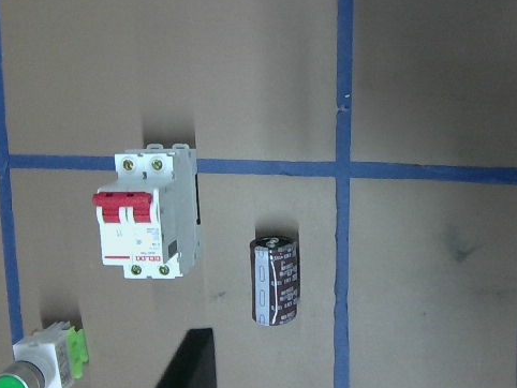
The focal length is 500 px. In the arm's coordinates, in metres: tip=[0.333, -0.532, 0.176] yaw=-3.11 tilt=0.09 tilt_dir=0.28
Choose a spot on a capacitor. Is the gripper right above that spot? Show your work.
Capacitor: pixel (274, 254)
Going straight down, the gripper lands at: (363, 210)
Offset right in the image ≈ -0.057 m
Offset up in the image ≈ -0.022 m
Image right, in the arm's axes = (cos(yaw), sin(yaw)) = (cos(-3.11), sin(-3.11)) = (-1.000, -0.032)
Image up, in the arm's axes = (-sin(yaw), cos(yaw)) = (0.032, -1.000)
Move = offset right × image right + offset up × image up = -0.057 × (-1.000, -0.032) + (-0.022) × (0.032, -1.000) = (0.056, 0.024) m
New position = tip + move = (0.333, -0.532) + (0.056, 0.024) = (0.389, -0.508) m
Length of the move = √(0.056² + 0.024²) = 0.061 m
Lined up (within 0.02 m)? 0.061 ≥ 0.02, so no
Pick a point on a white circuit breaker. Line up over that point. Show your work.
White circuit breaker: pixel (147, 210)
Going straight down, the gripper lands at: (363, 210)
Offset right in the image ≈ -0.120 m
Offset up in the image ≈ 0.015 m
Image right, in the arm's axes = (cos(yaw), sin(yaw)) = (cos(-3.11), sin(-3.11)) = (-1.000, -0.032)
Image up, in the arm's axes = (-sin(yaw), cos(yaw)) = (0.032, -1.000)
Move = offset right × image right + offset up × image up = -0.120 × (-1.000, -0.032) + 0.015 × (0.032, -1.000) = (0.120, -0.011) m
New position = tip + move = (0.333, -0.532) + (0.120, -0.011) = (0.453, -0.543) m
Length of the move = √(0.120² + (-0.011)²) = 0.121 m
Lined up before the move (within 0.02 m)? 0.121 ≥ 0.02, so no
